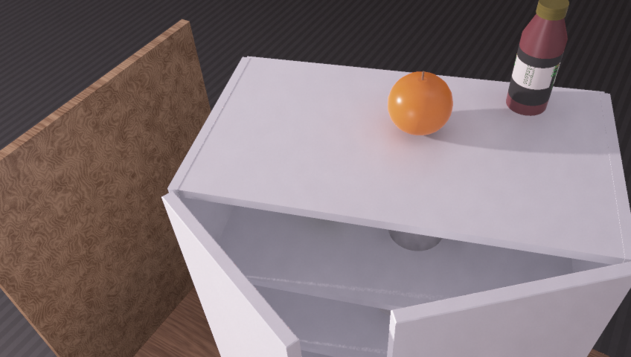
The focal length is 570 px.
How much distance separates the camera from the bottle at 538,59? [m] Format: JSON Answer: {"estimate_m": 0.612}
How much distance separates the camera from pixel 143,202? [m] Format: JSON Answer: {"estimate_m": 1.224}
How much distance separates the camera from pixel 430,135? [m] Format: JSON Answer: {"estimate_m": 0.652}
